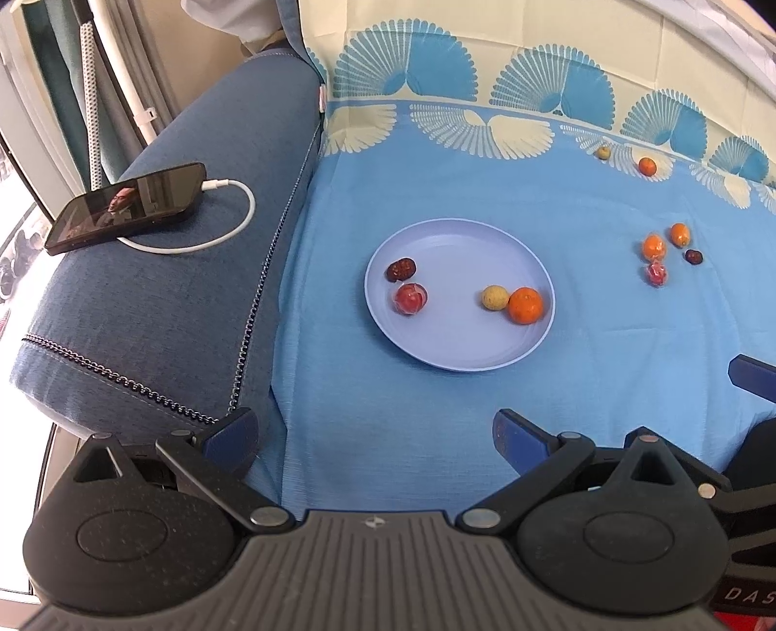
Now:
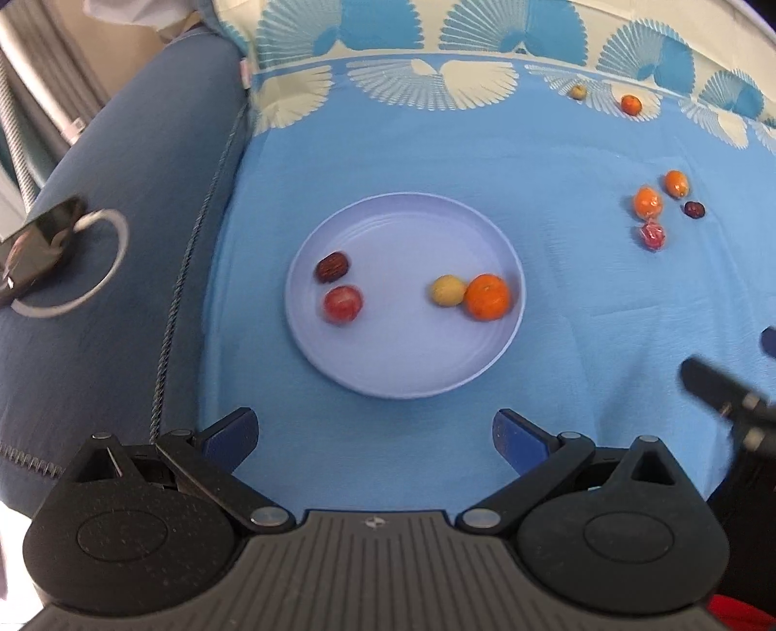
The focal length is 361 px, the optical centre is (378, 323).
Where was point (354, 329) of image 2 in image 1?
[420, 318]
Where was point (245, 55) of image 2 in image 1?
[324, 81]
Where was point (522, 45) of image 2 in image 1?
[559, 107]
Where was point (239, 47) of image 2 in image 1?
[319, 74]
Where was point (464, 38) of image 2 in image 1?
[512, 96]
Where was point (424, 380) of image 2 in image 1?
[473, 364]
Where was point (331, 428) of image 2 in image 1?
[395, 396]
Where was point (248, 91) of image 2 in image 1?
[322, 115]
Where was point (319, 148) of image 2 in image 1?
[385, 175]
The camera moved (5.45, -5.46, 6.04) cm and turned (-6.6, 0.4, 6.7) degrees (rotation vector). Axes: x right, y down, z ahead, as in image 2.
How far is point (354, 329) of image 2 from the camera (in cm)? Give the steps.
In image 1: (420, 318)
Lens distortion: small
With the camera's turn undone = (420, 318) rotated by (6.6, -0.4, -6.7) degrees = (414, 271)
Disparity in x = 414 - 354 = 60 px
Pixels from centre = 414 - 378 = 36 px
Depth = (focal length * move right - pixels from centre * move ahead) / disparity = (361 * 5.45 - 36 * 6.04) / 60 = (1967.45 - 217.44) / 60 = 1750.01 / 60 = 29.2 cm
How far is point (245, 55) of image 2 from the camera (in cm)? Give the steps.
In image 1: (324, 81)
Lens distortion: too large to triangulate
Depth by eye ~ 42.7 cm
